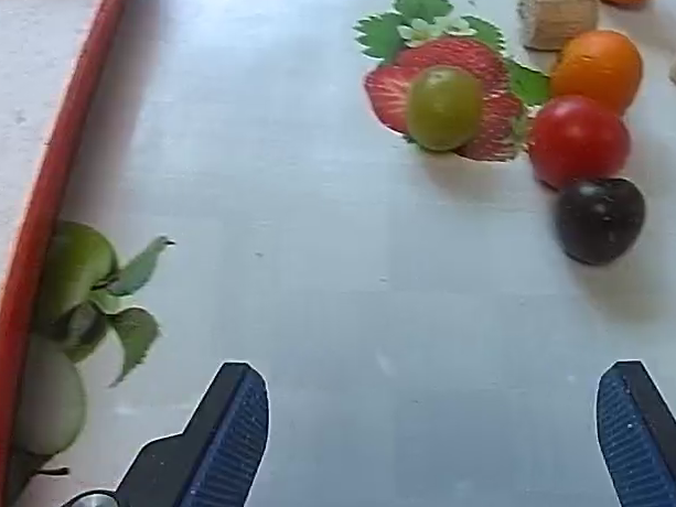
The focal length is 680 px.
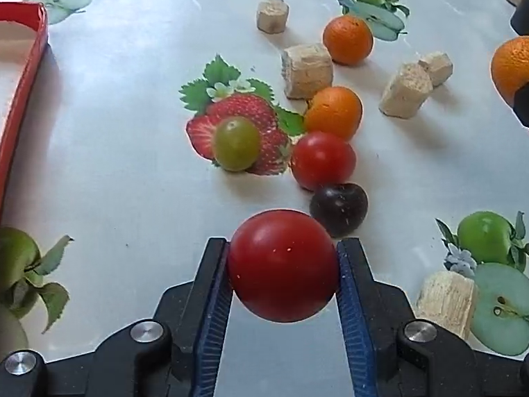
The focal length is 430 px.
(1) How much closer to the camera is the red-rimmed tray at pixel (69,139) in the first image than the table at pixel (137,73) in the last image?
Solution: 2.7in.
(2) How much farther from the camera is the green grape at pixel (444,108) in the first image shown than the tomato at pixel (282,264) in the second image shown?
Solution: 4.4in.
